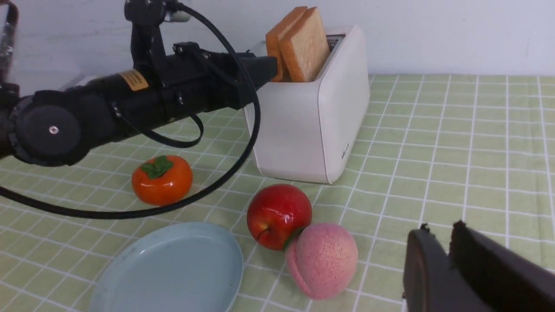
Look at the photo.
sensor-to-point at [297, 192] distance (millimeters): 478
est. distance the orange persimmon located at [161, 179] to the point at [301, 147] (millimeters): 217
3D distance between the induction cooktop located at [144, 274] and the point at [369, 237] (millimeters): not in the image
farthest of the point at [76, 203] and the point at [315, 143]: point at [76, 203]
